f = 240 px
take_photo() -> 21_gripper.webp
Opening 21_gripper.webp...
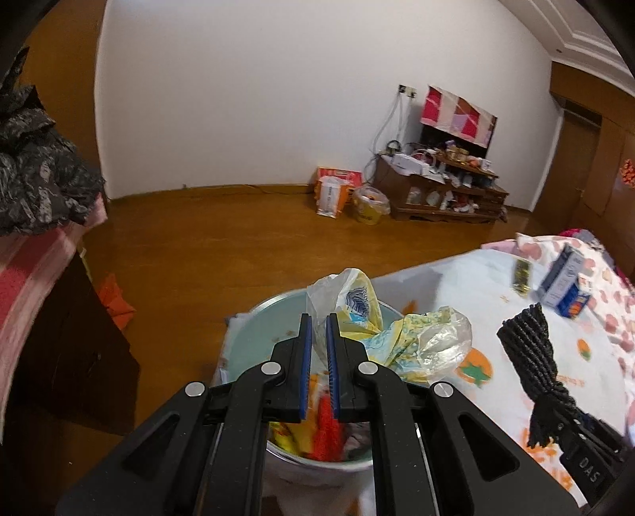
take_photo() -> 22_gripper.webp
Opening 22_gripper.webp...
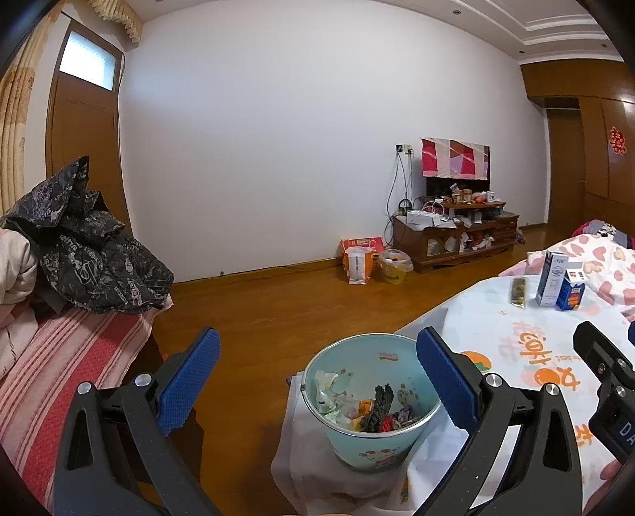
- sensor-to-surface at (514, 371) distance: 0.3 meters.
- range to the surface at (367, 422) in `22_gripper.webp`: 0.4 meters.
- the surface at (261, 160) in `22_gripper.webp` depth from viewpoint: 1.8 meters.
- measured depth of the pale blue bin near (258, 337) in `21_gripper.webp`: 0.3 meters.
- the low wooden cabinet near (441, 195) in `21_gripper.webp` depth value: 1.8 meters.
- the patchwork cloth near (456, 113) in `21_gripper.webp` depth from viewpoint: 1.6 meters.
